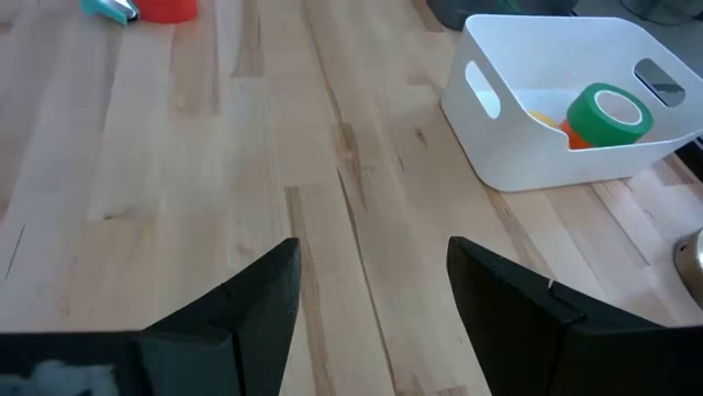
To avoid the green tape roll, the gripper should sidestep left.
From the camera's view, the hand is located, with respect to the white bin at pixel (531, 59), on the left.
